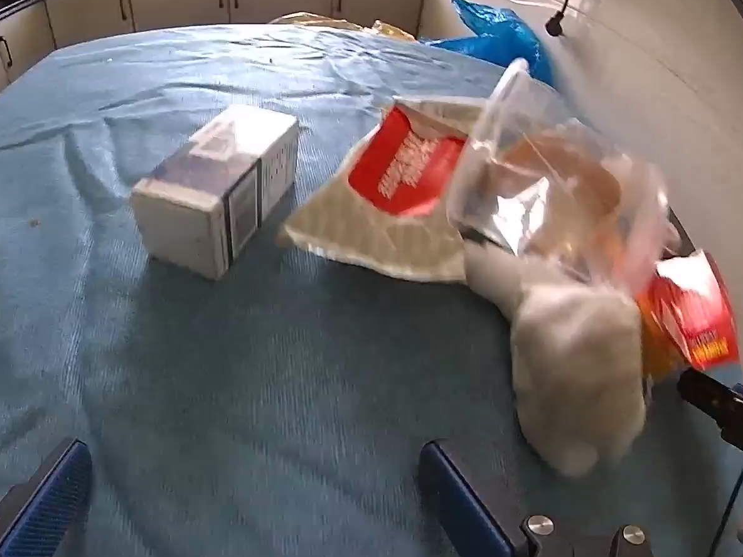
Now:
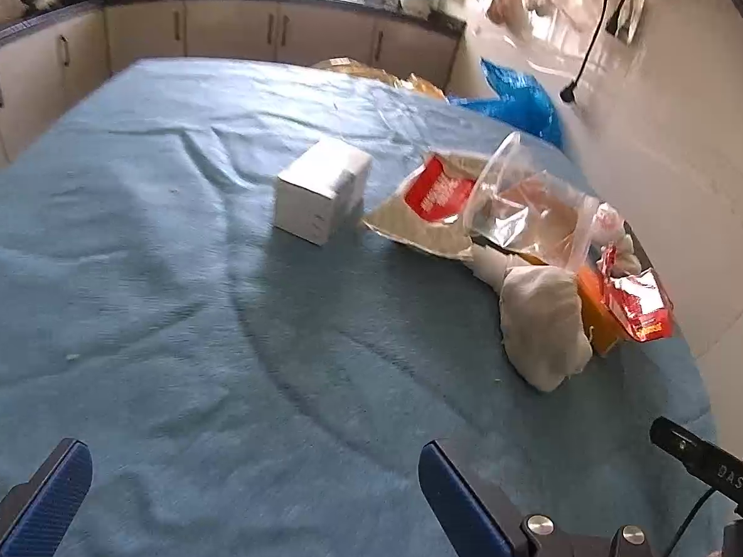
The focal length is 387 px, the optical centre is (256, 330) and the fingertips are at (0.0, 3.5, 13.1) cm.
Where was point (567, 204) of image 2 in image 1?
[602, 163]
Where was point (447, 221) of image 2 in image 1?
[420, 212]
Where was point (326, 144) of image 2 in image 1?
[227, 117]
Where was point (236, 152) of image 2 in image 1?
[125, 146]
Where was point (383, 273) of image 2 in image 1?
[319, 315]
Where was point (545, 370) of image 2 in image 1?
[578, 453]
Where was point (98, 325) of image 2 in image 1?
out of view
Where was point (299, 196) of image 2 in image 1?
[165, 212]
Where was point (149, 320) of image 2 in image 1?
out of view
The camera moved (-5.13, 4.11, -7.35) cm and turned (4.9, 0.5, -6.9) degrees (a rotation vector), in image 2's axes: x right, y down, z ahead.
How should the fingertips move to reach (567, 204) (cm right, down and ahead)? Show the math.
In image 1: (602, 163)
Lens distortion: too large to triangulate
Estimated depth ~ 17.6 cm
Right of the camera ~ 19.8 cm
Down from the camera ~ -8.0 cm
Offset = (right, down, depth) - fingertips = (19.8, -8.0, 17.6) - (0.0, 3.5, 13.1) = (19.8, -11.5, 4.5) cm
Between the fingers? no
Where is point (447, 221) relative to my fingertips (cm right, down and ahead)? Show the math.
In image 1: (420, 212)
Lens distortion: too large to triangulate
Estimated depth ~ 20.9 cm
Right of the camera ~ 11.7 cm
Down from the camera ~ -6.6 cm
Offset = (right, down, depth) - fingertips = (11.7, -6.6, 20.9) - (0.0, 3.5, 13.1) = (11.7, -10.1, 7.8) cm
Between the fingers? no
